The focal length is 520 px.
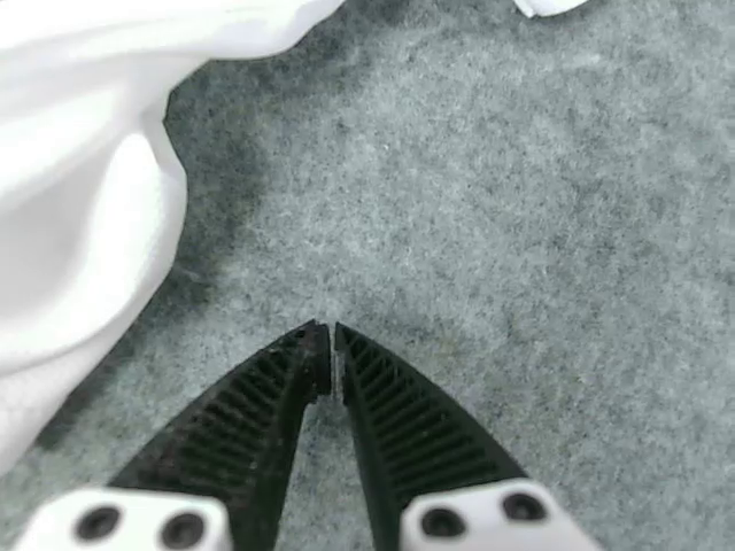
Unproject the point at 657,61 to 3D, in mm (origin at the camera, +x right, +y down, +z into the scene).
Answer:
(89, -62, 157)

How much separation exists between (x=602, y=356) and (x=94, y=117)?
0.466ft

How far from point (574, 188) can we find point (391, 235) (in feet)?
0.185

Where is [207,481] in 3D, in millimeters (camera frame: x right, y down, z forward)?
(-25, 34, 84)

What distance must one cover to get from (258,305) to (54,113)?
6.4 cm

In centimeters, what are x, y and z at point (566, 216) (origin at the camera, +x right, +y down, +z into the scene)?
(5.9, -1.5, 15.1)

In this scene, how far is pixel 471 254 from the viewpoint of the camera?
0.145 m

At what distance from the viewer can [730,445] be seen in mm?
162

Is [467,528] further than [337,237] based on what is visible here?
No

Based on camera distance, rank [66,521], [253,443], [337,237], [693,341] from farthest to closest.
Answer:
[693,341] > [337,237] > [253,443] > [66,521]

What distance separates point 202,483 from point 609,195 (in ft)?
0.434

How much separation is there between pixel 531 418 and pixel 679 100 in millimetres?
105

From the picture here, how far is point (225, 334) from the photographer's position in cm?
13.3

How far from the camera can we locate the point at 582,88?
5.97 inches

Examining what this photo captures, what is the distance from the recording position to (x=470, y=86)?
145 mm

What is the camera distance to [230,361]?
5.27 inches

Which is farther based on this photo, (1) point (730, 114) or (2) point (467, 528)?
(1) point (730, 114)

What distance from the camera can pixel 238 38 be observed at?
0.103m

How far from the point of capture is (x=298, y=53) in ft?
0.446

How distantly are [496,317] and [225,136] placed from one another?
0.288 ft

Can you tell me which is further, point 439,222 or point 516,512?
point 439,222

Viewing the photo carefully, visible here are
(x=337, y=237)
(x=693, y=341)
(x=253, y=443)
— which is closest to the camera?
(x=253, y=443)

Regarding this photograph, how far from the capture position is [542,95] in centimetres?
14.9
